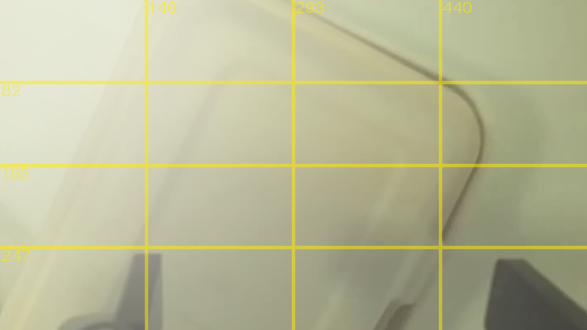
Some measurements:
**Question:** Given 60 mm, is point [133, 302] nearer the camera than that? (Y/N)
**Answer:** N.

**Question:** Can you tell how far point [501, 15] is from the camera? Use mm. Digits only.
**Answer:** 315

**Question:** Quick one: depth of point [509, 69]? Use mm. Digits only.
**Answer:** 317

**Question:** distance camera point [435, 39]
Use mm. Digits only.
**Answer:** 310

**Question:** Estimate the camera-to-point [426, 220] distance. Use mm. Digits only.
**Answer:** 308

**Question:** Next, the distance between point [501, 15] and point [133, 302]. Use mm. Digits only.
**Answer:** 252

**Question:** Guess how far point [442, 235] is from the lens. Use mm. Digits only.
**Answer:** 316

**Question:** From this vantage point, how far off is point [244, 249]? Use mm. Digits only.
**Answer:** 294

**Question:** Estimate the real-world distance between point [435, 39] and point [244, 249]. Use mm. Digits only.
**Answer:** 136

